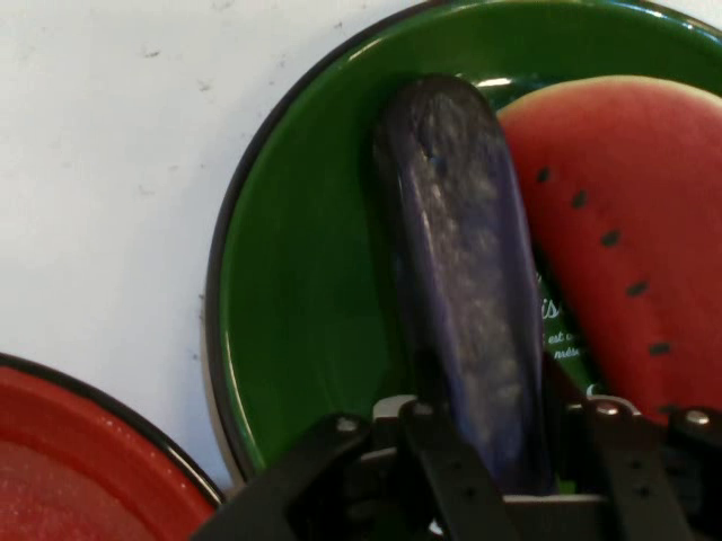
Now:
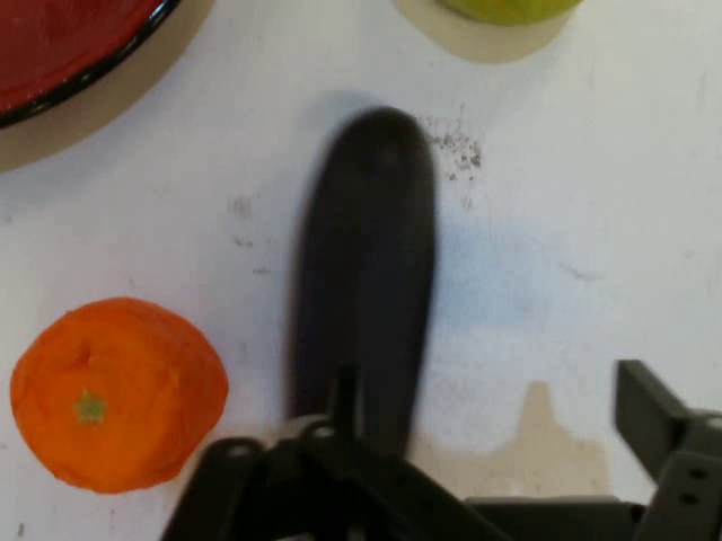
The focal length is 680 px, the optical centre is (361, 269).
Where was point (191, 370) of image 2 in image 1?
out of view
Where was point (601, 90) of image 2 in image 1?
out of view
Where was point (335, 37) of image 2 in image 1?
out of view
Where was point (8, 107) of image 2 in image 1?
out of view
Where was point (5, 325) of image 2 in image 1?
out of view
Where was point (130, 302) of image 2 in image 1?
out of view
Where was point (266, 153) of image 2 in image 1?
out of view
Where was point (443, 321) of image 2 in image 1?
out of view
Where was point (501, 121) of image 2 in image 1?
out of view
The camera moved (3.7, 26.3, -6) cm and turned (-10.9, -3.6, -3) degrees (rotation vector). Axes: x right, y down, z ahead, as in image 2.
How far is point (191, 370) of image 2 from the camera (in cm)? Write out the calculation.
Match in image 1: out of view, so can't triangulate
Depth ≈ 22.0 cm
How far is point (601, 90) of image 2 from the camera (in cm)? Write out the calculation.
Match in image 1: out of view, so can't triangulate
Depth ≈ 26.6 cm
